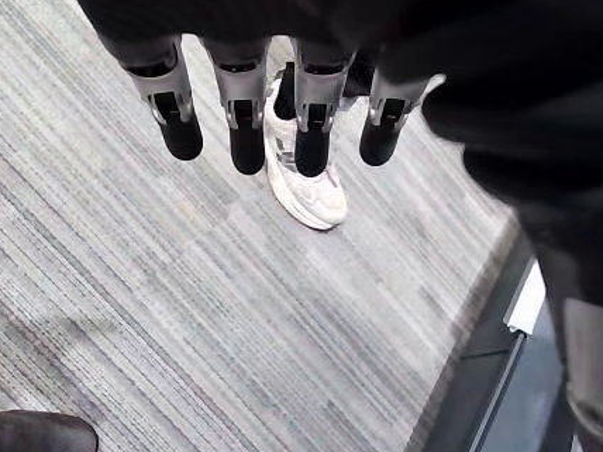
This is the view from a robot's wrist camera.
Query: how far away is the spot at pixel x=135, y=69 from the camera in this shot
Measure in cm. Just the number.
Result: 11.8
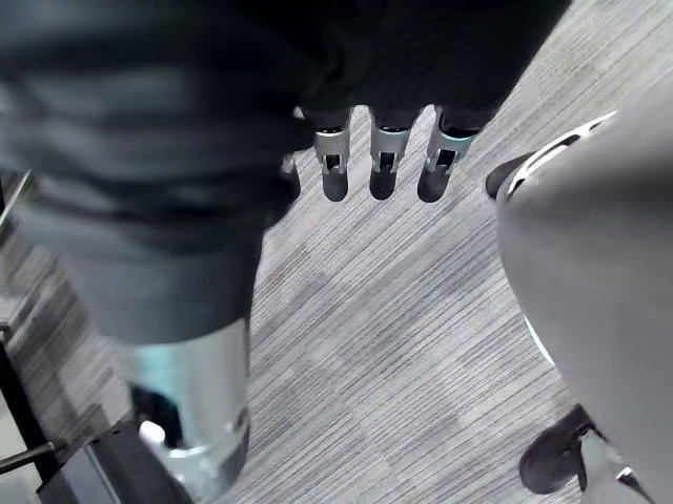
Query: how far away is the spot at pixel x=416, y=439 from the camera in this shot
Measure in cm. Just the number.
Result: 57.5
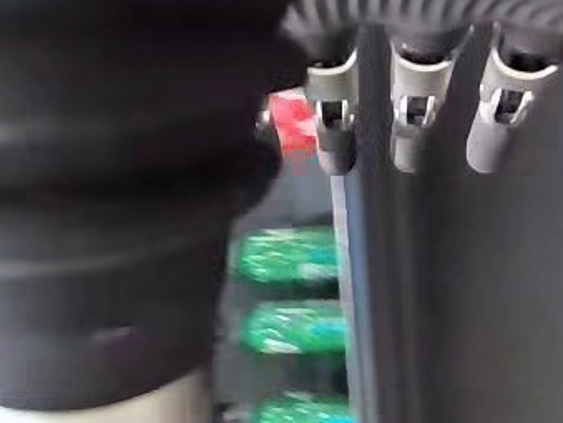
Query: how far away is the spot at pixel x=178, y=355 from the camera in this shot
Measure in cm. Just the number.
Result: 6.7
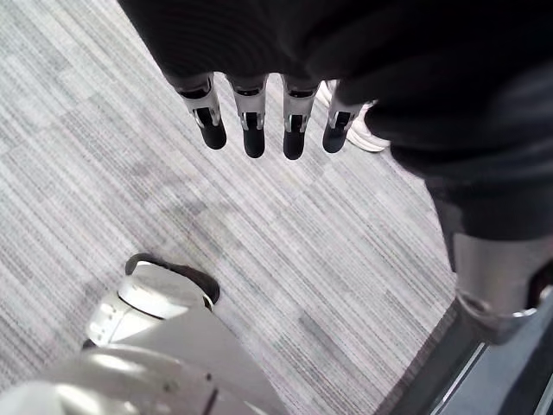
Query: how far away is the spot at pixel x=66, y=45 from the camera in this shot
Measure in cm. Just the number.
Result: 56.4
